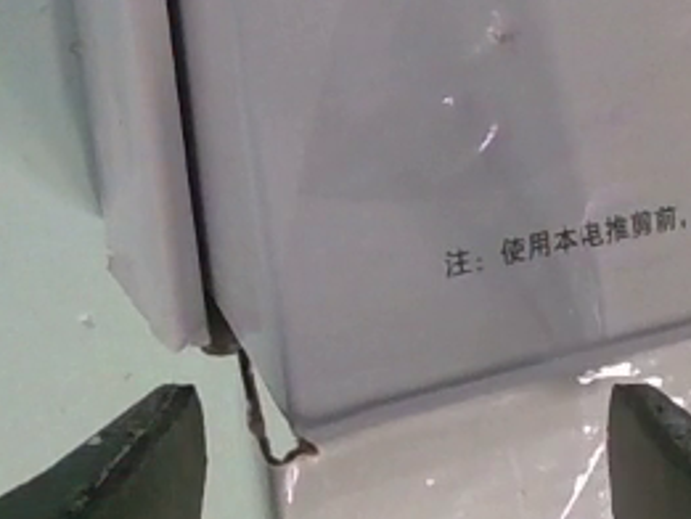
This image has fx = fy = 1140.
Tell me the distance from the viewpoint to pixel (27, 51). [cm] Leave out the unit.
20.9
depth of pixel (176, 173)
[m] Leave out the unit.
0.154
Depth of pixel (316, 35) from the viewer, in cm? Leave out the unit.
12.9
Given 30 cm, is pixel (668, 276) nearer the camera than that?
yes
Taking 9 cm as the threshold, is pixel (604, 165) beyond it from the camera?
yes
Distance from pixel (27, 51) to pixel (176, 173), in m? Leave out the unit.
0.070
